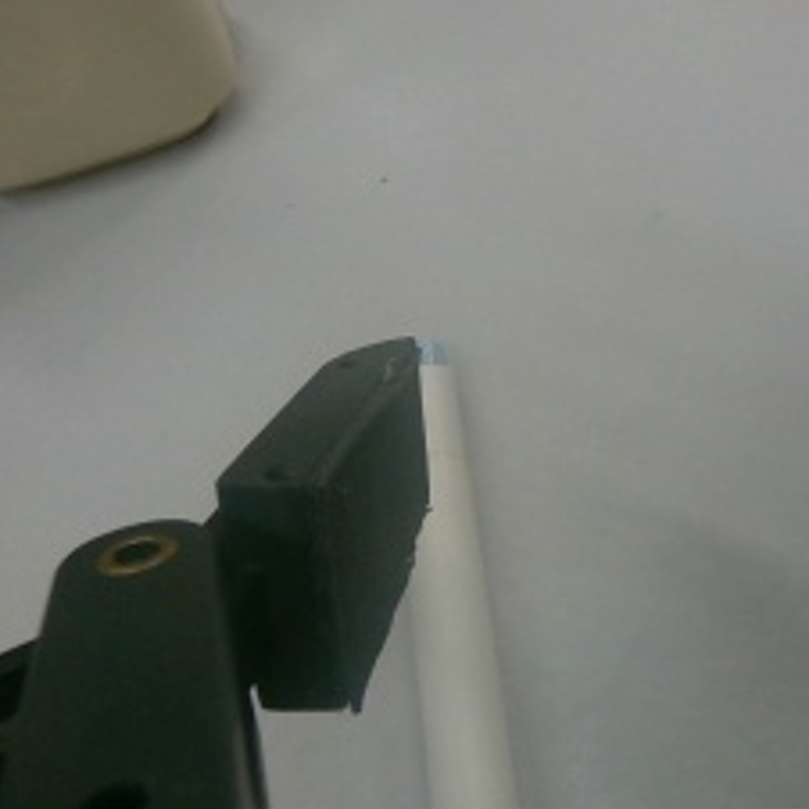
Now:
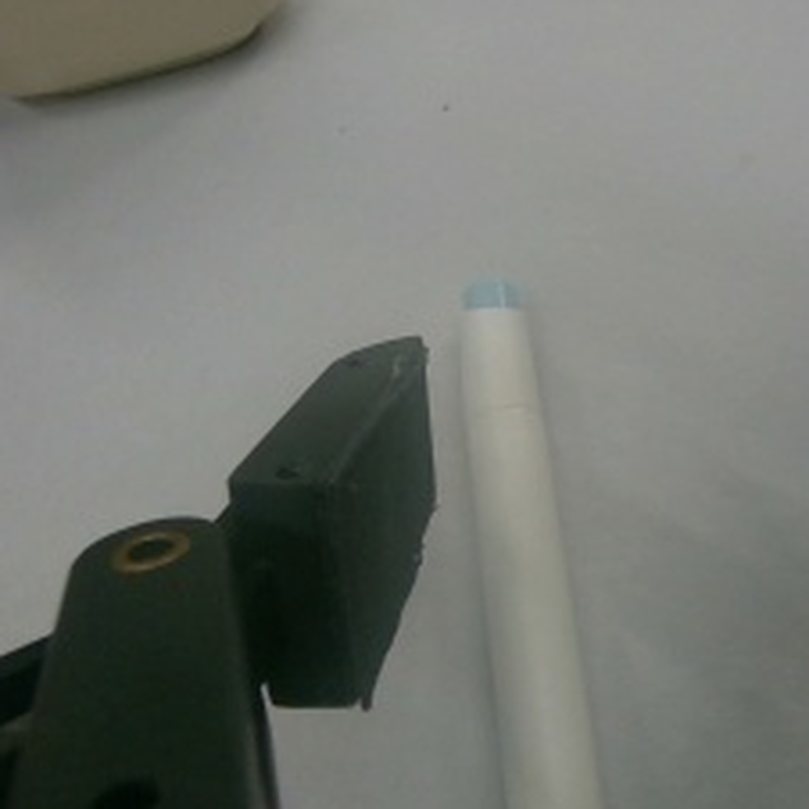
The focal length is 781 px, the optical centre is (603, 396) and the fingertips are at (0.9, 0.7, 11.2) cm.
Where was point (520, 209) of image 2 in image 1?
[452, 271]
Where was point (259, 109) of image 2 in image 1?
[214, 189]
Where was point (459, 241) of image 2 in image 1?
[395, 304]
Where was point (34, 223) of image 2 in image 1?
[8, 307]
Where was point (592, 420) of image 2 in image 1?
[519, 464]
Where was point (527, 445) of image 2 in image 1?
[455, 490]
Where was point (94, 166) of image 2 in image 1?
[64, 251]
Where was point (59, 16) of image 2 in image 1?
[27, 118]
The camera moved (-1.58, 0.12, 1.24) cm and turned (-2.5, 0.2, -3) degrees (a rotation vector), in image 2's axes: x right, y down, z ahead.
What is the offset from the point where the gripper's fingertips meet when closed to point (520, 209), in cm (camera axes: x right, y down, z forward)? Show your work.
Match in image 1: (452, 271)
Lens distortion: small
Corrected for the turn = (452, 271) rotated by (2.5, -0.2, 3) degrees = (456, 228)
Disparity in x = 456 - 520 = -64 px
Pixels from centre = 456 - 603 = -147 px
Depth = (focal length * move right - pixels from centre * move ahead) / disparity = (781 * (-1.58) - (-147) * 1.24) / (-64) = (-1233.98 - (-182.28)) / (-64) = -1051.7 / (-64) = 16.4 cm
Right of the camera = (x - centre x) * depth / focal length = (520 - 603) * 16.4 / 781 = -1.7 cm
Down from the camera = (y - centre y) * depth / focal length = (209 - 396) * 16.4 / 781 = -3.9 cm
From the fingertips = (right, down, depth) - fingertips = (-1.7, -3.9, 16.4) - (0.9, 0.7, 11.2) = (-2.6, -4.6, 5.2) cm
Between the fingers? no
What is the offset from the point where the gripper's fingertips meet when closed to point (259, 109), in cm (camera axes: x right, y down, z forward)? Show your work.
Match in image 1: (214, 189)
Lens distortion: small
Corrected for the turn = (214, 189) rotated by (2.5, -0.2, 3) degrees = (218, 131)
Disparity in x = 218 - 259 = -41 px
Pixels from centre = 218 - 603 = -385 px
Depth = (focal length * move right - pixels from centre * move ahead) / disparity = (781 * (-1.58) - (-385) * 1.24) / (-41) = (-1233.98 - (-477.4)) / (-41) = -756.58 / (-41) = 18.5 cm
Right of the camera = (x - centre x) * depth / focal length = (259 - 603) * 18.5 / 781 = -8.1 cm
Down from the camera = (y - centre y) * depth / focal length = (109 - 396) * 18.5 / 781 = -6.8 cm
From the fingertips = (right, down, depth) - fingertips = (-8.1, -6.8, 18.5) - (0.9, 0.7, 11.2) = (-9.0, -7.5, 7.3) cm
Between the fingers? no
